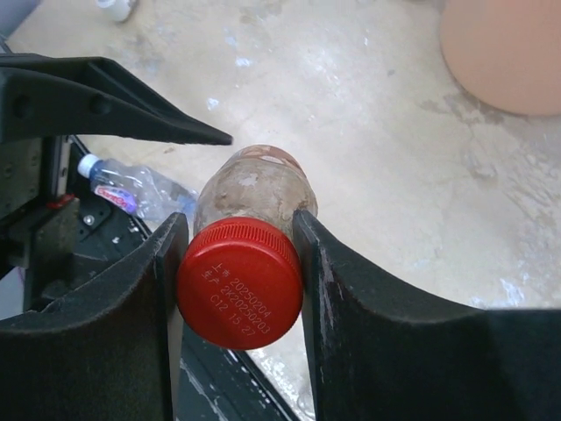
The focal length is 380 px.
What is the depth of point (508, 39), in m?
0.453
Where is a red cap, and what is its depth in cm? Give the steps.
Location: (239, 280)
Edges: (239, 217), (239, 349)
Apparent span = 349 - 217 = 132 px
Real span ≈ 4.2 cm
Depth = focal length × real span / apparent span = 380 × 4.2 / 132 = 12.1 cm
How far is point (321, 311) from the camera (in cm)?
9.7
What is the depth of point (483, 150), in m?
0.476
